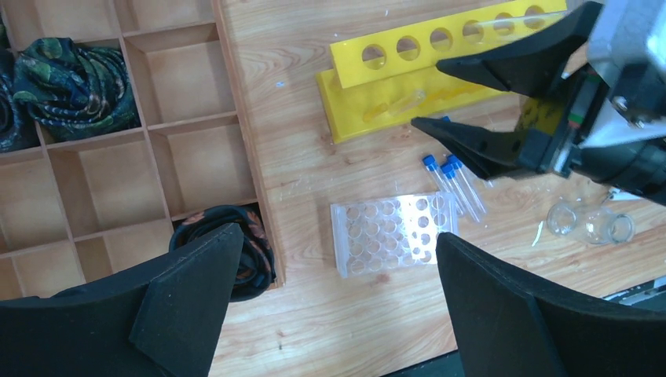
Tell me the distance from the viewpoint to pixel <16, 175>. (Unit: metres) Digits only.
0.327
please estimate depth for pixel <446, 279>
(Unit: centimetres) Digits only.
13.4
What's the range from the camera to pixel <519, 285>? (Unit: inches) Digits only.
3.4
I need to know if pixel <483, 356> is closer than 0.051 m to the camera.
no
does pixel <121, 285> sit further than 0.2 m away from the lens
no
